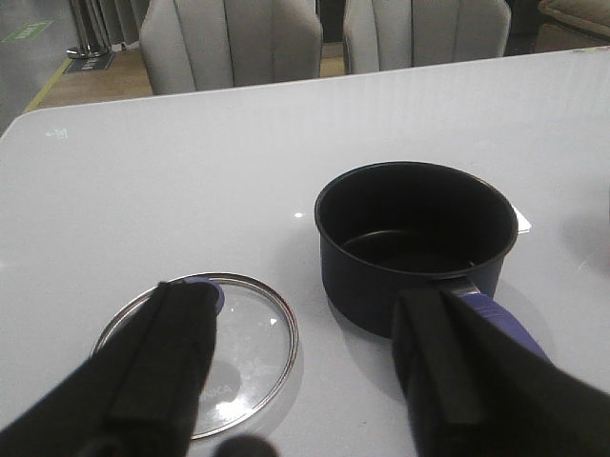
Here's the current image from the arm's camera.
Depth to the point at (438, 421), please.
Around 3.1 inches.
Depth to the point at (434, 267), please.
Around 18.1 inches.
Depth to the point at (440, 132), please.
Around 27.6 inches.
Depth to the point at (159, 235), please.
Around 20.7 inches.
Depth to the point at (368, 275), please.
Around 14.0 inches.
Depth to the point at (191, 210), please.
Around 22.1 inches.
